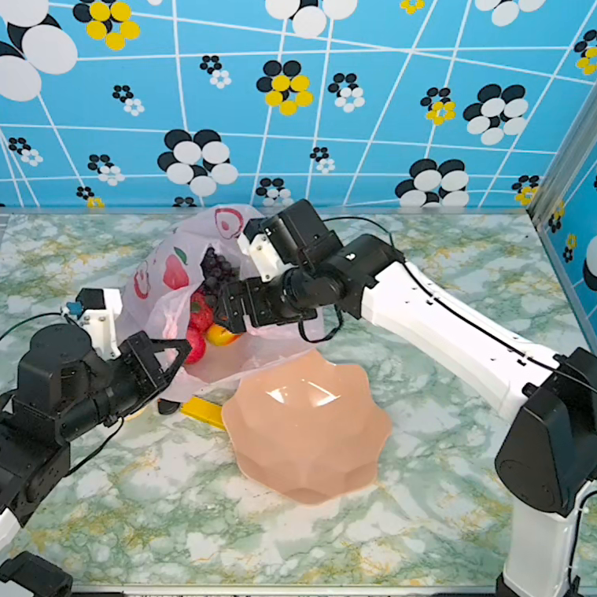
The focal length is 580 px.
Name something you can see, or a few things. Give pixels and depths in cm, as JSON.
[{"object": "yellow flat piece", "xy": [203, 410], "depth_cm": 93.7}, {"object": "pink scalloped fruit plate", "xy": [311, 428], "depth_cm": 92.7}]
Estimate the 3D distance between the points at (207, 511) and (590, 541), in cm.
54.5
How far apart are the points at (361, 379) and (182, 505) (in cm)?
33.3
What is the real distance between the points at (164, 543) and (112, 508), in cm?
9.3
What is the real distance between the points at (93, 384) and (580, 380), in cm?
44.2
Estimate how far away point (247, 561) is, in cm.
80.3
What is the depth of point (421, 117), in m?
1.103
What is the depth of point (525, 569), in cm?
62.4
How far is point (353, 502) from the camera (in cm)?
85.3
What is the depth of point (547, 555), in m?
0.583
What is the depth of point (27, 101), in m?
1.060
